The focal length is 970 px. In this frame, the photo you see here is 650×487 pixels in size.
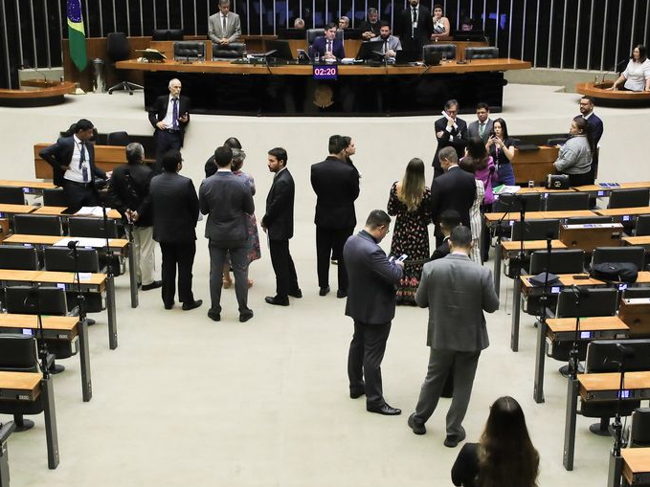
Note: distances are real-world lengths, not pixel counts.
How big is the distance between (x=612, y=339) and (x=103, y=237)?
4630 millimetres

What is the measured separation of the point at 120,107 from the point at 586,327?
10.1 m

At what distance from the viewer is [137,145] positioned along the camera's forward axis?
9.10 metres

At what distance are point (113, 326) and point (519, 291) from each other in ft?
11.1

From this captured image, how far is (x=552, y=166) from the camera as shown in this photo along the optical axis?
1254 cm

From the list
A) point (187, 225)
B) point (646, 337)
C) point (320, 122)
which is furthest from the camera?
point (320, 122)

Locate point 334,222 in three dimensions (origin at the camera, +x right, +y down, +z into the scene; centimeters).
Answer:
(9, -19, 896)

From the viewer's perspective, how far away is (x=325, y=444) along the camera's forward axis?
643 cm

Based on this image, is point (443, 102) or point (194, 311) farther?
point (443, 102)

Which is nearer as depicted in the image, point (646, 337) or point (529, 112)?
point (646, 337)

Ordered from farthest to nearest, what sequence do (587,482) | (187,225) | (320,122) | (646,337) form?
(320,122), (187,225), (646,337), (587,482)

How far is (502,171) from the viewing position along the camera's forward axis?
35.3 feet

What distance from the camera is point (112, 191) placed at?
924 cm

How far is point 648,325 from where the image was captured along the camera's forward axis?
21.3 feet

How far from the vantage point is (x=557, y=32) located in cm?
1792

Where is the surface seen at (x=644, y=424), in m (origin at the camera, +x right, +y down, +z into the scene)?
(1.80, 1.02, 5.46)

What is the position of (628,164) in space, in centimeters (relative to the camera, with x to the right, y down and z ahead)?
(435, -114, 1383)

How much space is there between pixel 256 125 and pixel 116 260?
439 cm

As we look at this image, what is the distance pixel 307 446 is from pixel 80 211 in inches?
166

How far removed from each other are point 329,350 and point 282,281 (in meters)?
1.29

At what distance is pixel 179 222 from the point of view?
8532mm

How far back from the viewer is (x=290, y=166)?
1295 cm

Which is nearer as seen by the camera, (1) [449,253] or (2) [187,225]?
(1) [449,253]
